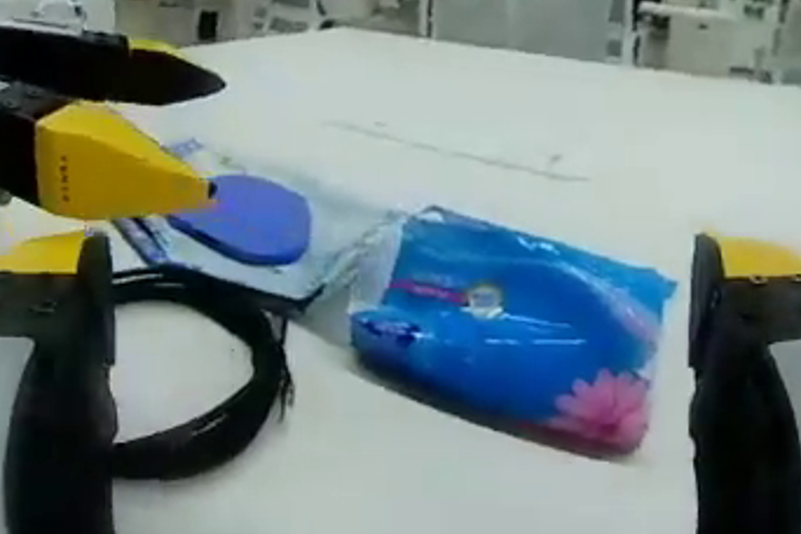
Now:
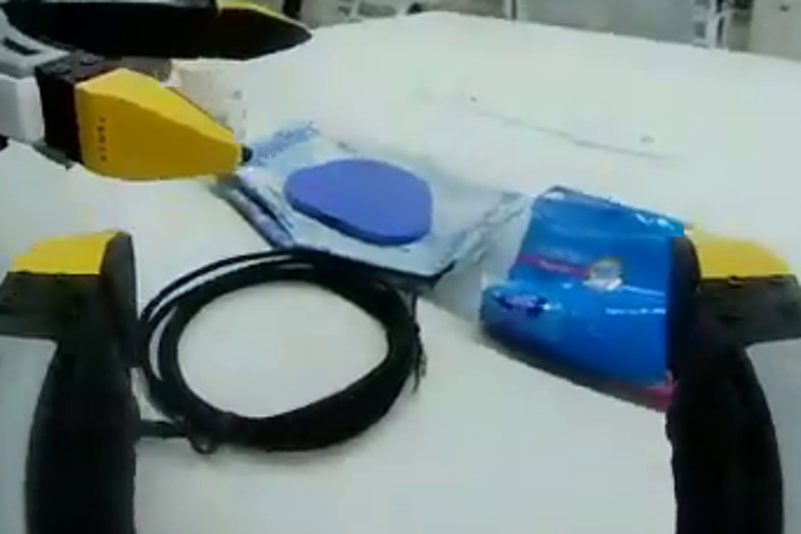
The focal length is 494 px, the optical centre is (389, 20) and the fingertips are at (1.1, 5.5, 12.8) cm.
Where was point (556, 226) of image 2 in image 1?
[428, 248]
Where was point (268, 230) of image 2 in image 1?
[143, 247]
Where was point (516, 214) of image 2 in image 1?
[390, 235]
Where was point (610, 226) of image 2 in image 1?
[488, 249]
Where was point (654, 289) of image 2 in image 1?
[537, 318]
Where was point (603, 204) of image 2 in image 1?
[481, 226]
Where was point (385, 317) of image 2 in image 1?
[251, 340]
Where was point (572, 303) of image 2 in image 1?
[447, 331]
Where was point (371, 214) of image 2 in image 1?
[247, 232]
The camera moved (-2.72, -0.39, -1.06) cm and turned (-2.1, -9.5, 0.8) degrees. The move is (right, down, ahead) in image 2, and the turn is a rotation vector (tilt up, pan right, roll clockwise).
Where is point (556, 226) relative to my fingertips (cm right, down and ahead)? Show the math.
Same point in image 1: (428, 248)
Lens distortion: too large to triangulate
Estimated depth ≈ 21.9 cm
Right of the camera ≈ 8.2 cm
Down from the camera ≈ 10.1 cm
Offset = (right, down, depth) − fingertips = (8.2, 10.1, 21.9) − (1.1, 5.5, 12.8) = (7.1, 4.6, 9.1) cm
Is that point where the fingertips would close? no
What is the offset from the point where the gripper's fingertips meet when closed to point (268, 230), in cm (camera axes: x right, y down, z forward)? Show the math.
Same point in image 1: (143, 247)
Lens distortion: too large to triangulate
Estimated depth ≈ 28.6 cm
Right of the camera ≈ -7.7 cm
Down from the camera ≈ 13.3 cm
Offset = (right, down, depth) − fingertips = (-7.7, 13.3, 28.6) − (1.1, 5.5, 12.8) = (-8.8, 7.8, 15.8) cm
Is that point where the fingertips would close? no
